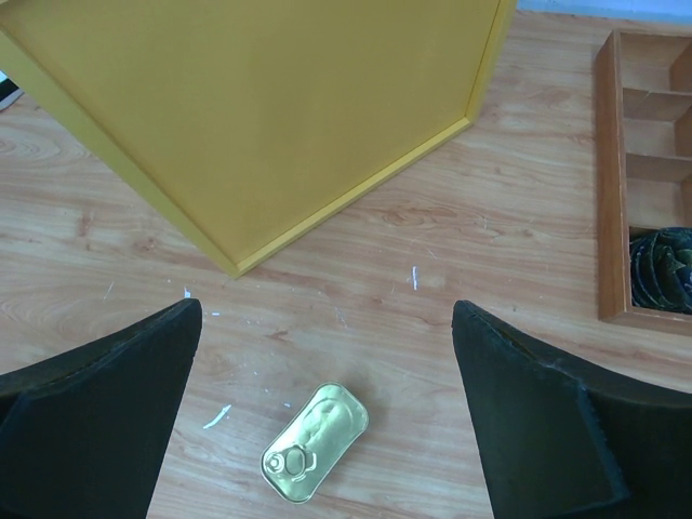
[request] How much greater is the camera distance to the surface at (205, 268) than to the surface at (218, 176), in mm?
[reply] Roughly 156 millimeters farther from the camera.
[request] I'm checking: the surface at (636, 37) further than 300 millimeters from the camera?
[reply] yes
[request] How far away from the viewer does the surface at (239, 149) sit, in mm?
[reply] Somewhere near 311 millimeters.
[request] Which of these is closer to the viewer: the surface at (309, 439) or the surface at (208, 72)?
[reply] The nearer one is the surface at (208, 72).
